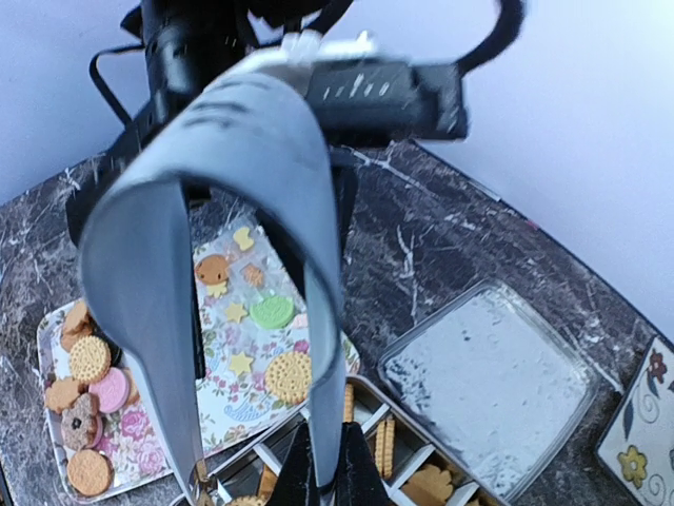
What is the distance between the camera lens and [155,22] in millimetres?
143

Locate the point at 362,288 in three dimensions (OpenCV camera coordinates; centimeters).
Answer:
(3.8, 3.6, 38.1)

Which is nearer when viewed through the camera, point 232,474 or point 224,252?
point 232,474

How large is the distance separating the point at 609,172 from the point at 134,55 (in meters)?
0.765

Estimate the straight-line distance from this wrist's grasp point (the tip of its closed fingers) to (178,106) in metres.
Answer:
0.120

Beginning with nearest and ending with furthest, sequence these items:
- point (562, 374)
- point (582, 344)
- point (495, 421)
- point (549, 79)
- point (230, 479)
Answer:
point (230, 479)
point (495, 421)
point (562, 374)
point (582, 344)
point (549, 79)

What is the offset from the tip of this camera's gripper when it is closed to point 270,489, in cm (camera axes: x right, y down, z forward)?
(-3.9, 10.8, 11.4)

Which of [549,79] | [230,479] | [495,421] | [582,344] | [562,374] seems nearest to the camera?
[230,479]

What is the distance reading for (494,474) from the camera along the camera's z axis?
248 mm

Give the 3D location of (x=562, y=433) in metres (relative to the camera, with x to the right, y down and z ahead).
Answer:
(0.226, 0.172, 0.265)

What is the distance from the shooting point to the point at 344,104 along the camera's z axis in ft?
0.336

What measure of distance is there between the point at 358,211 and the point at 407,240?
2.91 inches

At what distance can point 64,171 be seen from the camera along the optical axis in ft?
1.683

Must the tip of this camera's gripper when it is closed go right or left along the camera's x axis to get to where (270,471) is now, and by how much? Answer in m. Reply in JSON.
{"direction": "left", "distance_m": 0.040}

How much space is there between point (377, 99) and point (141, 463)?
0.317 m

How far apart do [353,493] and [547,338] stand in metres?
0.367

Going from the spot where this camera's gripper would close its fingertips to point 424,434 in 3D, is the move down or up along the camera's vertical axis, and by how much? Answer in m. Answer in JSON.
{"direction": "down", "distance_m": 0.079}

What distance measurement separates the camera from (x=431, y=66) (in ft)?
0.301

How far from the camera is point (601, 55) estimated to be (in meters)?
0.293

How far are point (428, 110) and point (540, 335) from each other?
0.347 metres

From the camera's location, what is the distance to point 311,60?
10.6 cm

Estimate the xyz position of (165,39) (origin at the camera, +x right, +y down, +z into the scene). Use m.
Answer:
(-0.077, -0.102, 0.139)

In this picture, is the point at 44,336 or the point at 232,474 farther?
the point at 44,336

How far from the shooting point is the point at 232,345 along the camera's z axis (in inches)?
12.76

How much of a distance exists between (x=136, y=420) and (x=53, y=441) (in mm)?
88

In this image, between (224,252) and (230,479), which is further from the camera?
(224,252)

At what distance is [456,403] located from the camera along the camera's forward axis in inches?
11.67
